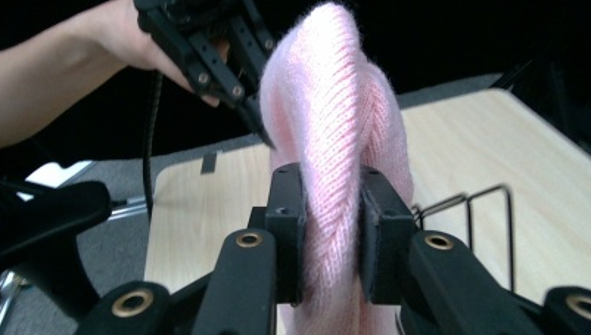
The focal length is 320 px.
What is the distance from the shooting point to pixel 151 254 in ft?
1.348

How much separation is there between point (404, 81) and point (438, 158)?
3.082 ft

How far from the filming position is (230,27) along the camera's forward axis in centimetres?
21.9

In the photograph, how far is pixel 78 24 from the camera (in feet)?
0.883

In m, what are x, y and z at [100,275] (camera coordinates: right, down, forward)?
(-0.699, 0.387, 1.141)

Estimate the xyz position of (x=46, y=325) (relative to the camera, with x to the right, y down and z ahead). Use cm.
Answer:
(-85.2, 54.0, 108.6)

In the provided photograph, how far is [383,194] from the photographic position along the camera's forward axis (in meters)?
0.087

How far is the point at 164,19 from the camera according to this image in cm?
19.6

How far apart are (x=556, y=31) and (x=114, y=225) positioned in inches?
70.35

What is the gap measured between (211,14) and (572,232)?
431mm

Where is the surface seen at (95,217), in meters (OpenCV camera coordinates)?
(-0.265, 0.066, 0.419)

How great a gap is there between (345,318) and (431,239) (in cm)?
3.4

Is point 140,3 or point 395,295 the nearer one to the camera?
point 395,295

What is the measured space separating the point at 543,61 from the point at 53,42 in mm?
1475

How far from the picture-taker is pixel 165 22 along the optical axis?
7.75 inches

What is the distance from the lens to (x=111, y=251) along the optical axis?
1199 millimetres

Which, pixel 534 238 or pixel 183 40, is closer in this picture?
pixel 183 40

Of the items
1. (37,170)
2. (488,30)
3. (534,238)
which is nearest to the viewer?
(534,238)

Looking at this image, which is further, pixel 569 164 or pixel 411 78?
pixel 411 78

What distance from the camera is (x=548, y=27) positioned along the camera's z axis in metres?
1.120

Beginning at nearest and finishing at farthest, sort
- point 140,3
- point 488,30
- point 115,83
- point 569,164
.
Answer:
point 140,3 < point 569,164 < point 115,83 < point 488,30

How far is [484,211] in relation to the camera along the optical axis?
0.389 meters

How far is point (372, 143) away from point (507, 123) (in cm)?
47.9
